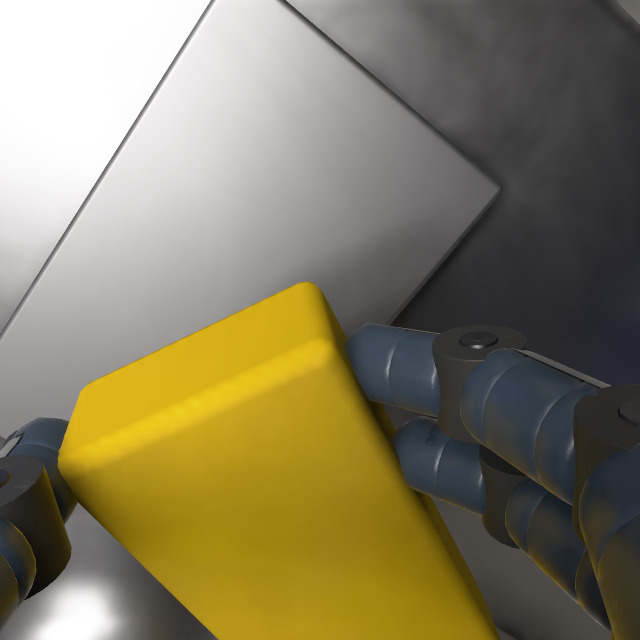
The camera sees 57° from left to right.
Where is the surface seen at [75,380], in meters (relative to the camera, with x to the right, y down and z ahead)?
(-0.106, 0.026, 0.256)

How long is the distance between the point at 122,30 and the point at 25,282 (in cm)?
11.1

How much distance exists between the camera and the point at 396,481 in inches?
4.81

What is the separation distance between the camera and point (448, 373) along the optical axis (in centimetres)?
10.1

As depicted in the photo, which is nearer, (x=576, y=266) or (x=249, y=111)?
(x=249, y=111)

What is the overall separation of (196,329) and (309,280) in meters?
0.052

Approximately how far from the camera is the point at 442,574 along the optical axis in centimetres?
13.9

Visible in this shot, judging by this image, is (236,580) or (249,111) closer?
(236,580)

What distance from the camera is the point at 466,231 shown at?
9.41 inches

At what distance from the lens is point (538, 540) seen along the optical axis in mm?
97

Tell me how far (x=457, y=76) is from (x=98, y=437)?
192 millimetres

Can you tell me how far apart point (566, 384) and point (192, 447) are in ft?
0.216

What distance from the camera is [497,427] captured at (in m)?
0.089

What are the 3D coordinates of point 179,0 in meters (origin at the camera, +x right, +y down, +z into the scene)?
(-0.052, -0.118, 0.219)

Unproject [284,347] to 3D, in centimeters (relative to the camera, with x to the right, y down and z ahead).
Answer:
(-0.6, 0.5, 10.8)

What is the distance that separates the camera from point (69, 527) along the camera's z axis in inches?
9.93

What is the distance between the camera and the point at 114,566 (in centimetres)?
23.8

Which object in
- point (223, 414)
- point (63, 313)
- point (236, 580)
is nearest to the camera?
point (223, 414)

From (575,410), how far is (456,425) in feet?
0.093

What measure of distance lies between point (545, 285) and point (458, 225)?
0.054m

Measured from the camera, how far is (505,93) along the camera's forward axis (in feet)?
0.764

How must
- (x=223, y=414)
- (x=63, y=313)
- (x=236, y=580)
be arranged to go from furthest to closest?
(x=63, y=313), (x=236, y=580), (x=223, y=414)
